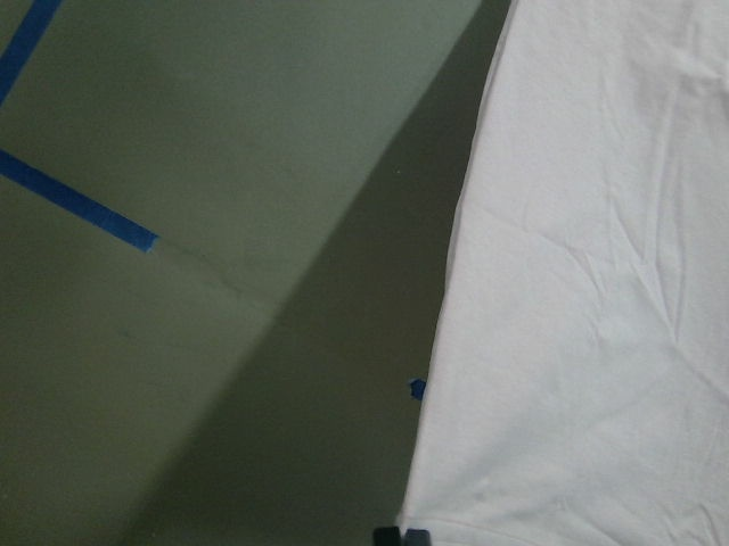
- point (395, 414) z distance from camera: 28.0 centimetres
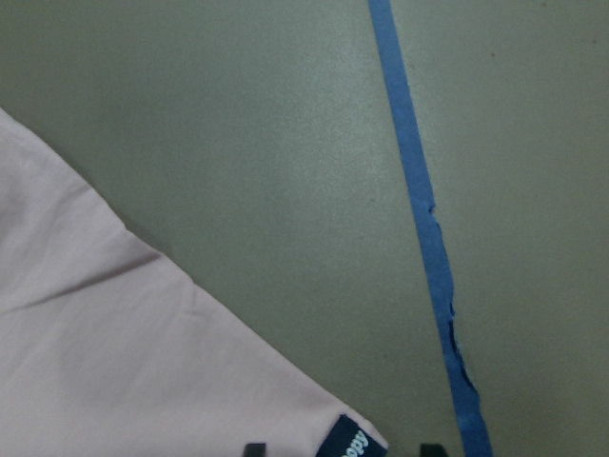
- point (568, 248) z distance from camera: 17.7 centimetres
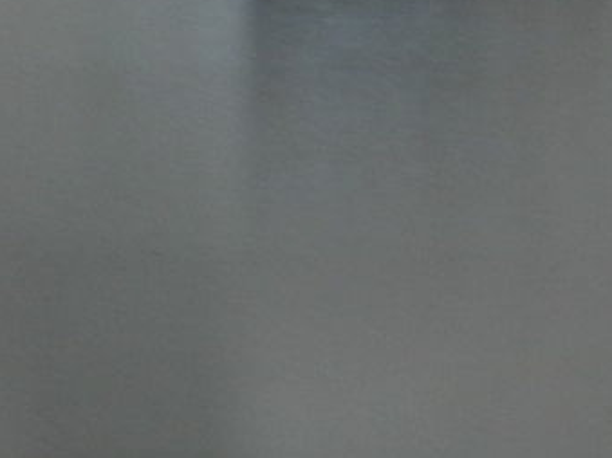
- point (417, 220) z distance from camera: 36.0 centimetres
